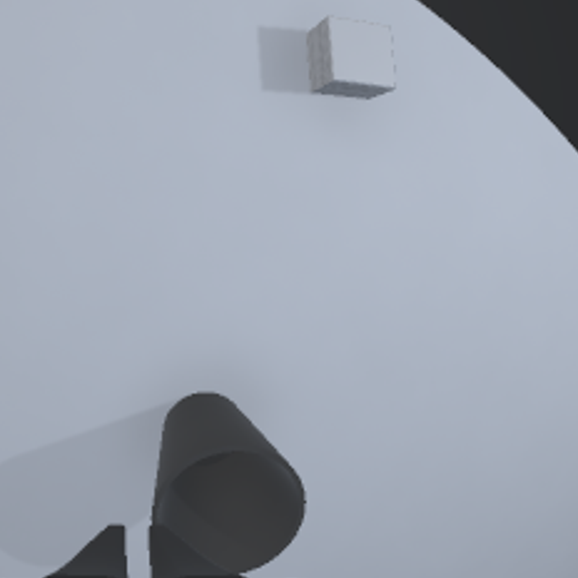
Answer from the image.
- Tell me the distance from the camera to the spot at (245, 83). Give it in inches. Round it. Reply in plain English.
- From the viewpoint of this photo, the spot at (245, 83) is 12 inches away.
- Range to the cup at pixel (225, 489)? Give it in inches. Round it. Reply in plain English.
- The camera depth at the cup at pixel (225, 489) is 12 inches.
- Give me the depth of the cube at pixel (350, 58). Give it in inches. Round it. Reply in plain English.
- From the lens, the cube at pixel (350, 58) is about 11 inches away.
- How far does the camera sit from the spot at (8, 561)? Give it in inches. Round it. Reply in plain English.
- In camera coordinates, the spot at (8, 561) has a depth of 12 inches.
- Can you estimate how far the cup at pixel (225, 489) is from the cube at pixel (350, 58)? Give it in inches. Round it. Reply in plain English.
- The actual distance between the cube at pixel (350, 58) and the cup at pixel (225, 489) is close to 10 inches.
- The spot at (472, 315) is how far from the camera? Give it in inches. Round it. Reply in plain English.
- The camera is separated from the spot at (472, 315) by 14 inches.
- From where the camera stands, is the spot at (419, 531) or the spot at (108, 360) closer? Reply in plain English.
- Out of the spot at (419, 531) and the spot at (108, 360), closest to the camera is the spot at (108, 360).
